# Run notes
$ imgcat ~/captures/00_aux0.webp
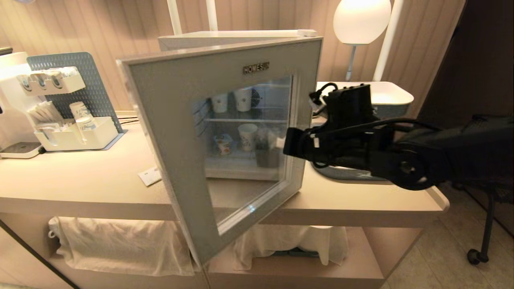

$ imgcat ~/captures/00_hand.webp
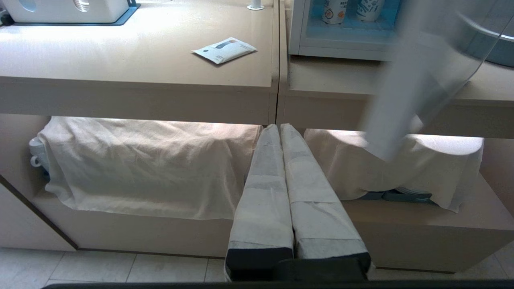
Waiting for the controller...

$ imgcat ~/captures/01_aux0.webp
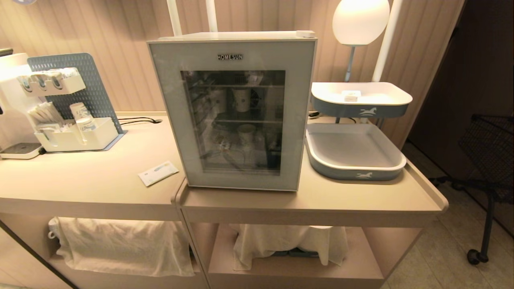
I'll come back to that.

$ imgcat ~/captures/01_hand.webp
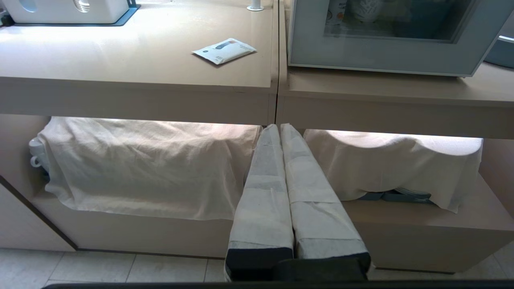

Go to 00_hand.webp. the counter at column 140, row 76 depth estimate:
54 cm
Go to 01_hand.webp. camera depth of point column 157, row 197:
90 cm
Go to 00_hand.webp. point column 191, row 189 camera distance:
87 cm
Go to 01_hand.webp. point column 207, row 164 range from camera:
83 cm
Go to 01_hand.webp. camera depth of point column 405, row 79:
55 cm
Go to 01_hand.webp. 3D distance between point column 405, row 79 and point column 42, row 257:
154 cm
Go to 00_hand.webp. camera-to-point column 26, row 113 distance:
60 cm
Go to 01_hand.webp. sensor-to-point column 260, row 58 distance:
60 cm
